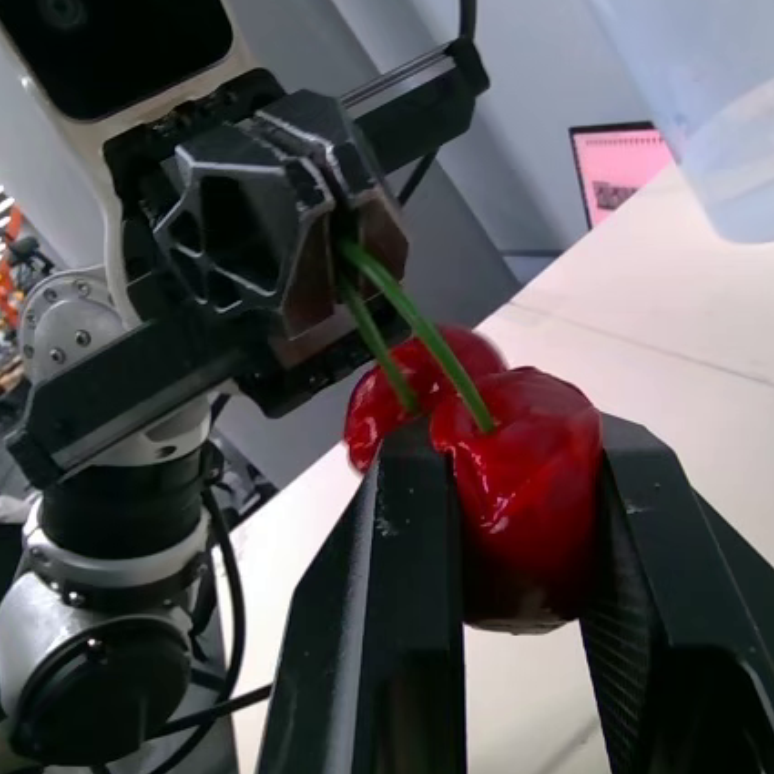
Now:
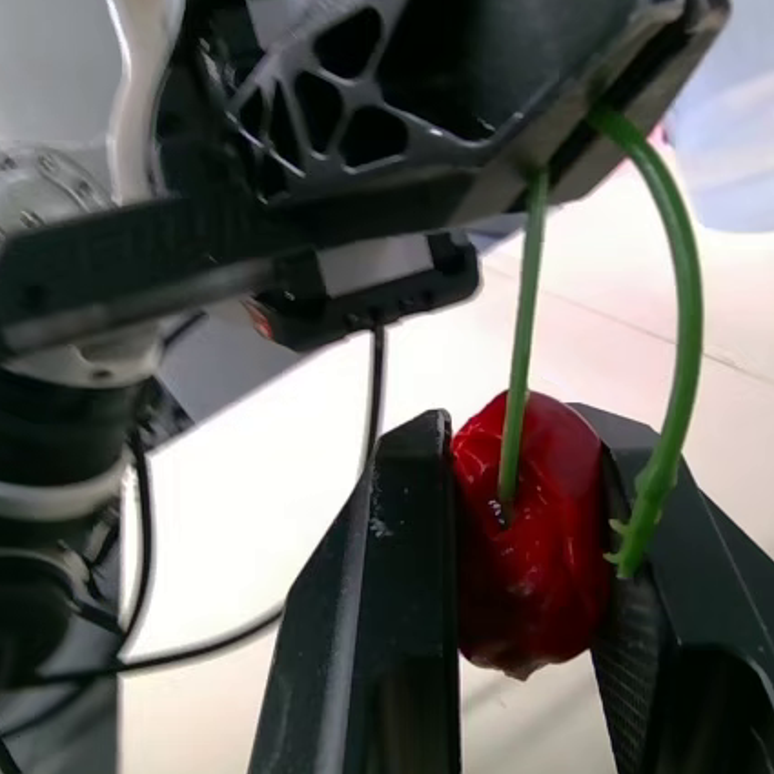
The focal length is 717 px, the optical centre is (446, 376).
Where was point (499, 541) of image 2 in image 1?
moved
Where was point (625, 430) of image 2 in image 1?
on the gripper
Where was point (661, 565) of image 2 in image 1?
on the gripper
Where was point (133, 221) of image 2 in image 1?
moved
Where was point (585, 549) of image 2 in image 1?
on the gripper
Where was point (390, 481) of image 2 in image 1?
on the gripper
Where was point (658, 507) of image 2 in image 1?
on the gripper
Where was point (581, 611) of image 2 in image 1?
on the gripper
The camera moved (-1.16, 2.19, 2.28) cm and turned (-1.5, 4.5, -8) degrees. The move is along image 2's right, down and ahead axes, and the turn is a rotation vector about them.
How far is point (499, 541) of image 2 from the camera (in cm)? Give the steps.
In image 1: it moved, so can't triangulate
Estimated depth: about 7.1 cm
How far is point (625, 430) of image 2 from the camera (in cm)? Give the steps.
In image 1: it moves with the camera, so can't triangulate
Estimated depth: about 7.7 cm
